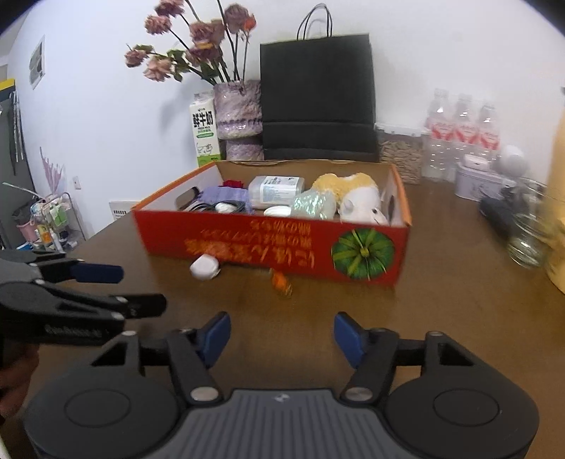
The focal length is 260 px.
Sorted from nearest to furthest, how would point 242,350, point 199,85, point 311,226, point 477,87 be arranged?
point 242,350 → point 311,226 → point 477,87 → point 199,85

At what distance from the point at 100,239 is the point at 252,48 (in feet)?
1.929

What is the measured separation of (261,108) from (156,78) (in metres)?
0.273

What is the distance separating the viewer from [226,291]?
0.266 meters

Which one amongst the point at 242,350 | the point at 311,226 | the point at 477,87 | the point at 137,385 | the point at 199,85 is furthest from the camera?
the point at 199,85

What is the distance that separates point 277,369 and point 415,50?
2.214ft

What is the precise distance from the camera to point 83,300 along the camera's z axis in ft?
0.410

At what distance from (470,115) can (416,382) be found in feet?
2.081

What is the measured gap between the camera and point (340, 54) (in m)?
0.407

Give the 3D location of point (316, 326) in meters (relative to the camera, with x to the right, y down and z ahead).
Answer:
(0.028, 0.061, 0.219)

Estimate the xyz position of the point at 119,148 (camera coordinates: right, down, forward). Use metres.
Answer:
(-0.729, -0.472, 0.933)

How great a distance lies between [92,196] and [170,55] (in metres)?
1.118

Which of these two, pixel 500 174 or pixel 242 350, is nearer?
pixel 242 350

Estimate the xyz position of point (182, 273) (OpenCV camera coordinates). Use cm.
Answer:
(-12.2, 2.2, 29.9)

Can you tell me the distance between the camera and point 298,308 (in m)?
0.240

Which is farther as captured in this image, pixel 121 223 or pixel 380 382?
pixel 121 223

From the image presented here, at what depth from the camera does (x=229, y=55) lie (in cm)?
48.6

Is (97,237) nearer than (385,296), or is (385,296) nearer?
(385,296)

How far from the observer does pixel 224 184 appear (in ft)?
1.485

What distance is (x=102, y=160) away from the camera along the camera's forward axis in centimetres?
101.3

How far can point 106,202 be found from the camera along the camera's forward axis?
3.842 ft

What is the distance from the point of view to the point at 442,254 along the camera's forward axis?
0.290m

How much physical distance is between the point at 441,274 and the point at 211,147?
0.636 metres
